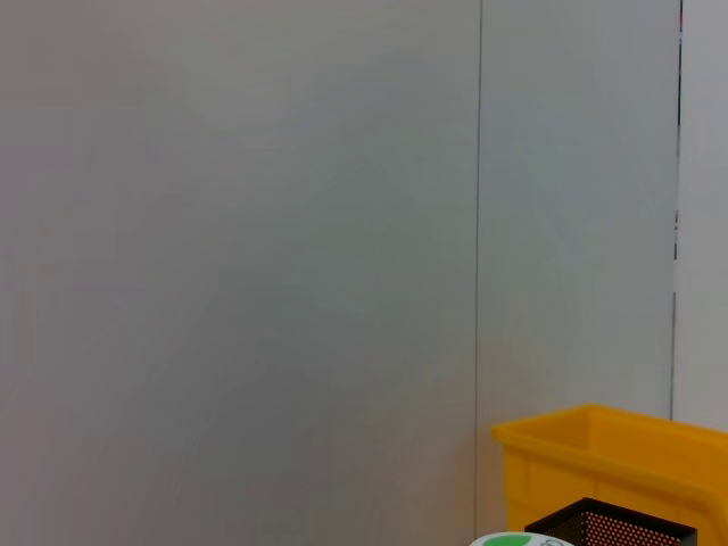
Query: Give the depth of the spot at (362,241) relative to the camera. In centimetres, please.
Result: ~52.0 centimetres.
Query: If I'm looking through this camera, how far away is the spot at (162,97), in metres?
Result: ~0.414 metres.
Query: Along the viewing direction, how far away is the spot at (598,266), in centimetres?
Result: ~75.0 centimetres.
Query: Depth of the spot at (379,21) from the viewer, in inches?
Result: ~20.4 inches.
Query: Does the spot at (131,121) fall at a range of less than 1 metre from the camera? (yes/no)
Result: Yes.
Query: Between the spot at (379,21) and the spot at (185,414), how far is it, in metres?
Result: ~0.314 metres.
